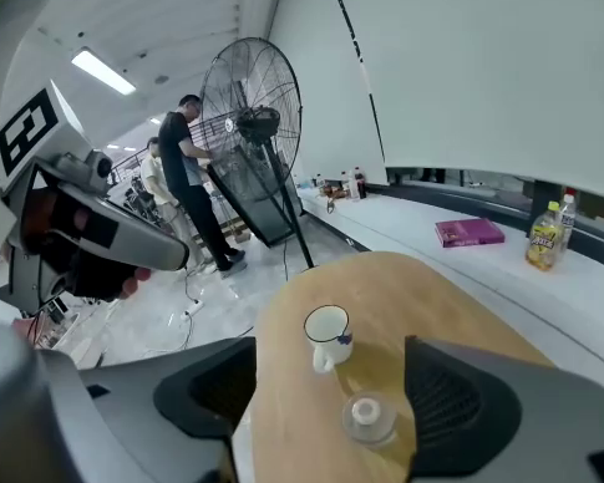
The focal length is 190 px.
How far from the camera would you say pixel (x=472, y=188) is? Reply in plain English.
From where the picture was taken, pixel (x=472, y=188) is about 761 mm away.
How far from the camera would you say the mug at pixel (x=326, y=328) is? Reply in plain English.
From where the picture was taken, the mug at pixel (x=326, y=328) is about 311 mm away.
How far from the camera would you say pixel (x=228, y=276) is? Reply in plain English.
From where the picture was taken, pixel (x=228, y=276) is about 1835 mm away.
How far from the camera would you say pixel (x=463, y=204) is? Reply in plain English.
From where the picture was taken, pixel (x=463, y=204) is about 725 mm away.
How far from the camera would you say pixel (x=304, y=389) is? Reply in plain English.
From where the picture was taken, pixel (x=304, y=389) is about 281 mm away.
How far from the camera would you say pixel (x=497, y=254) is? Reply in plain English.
From where the picture was taken, pixel (x=497, y=254) is about 438 mm away.
